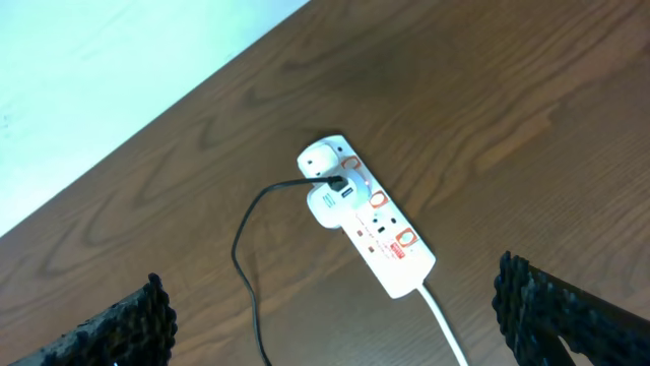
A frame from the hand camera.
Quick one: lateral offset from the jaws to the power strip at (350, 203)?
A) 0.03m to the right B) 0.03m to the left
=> A
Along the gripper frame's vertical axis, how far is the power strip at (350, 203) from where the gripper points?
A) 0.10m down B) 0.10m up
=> A
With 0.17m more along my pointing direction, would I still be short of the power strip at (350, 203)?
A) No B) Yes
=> B
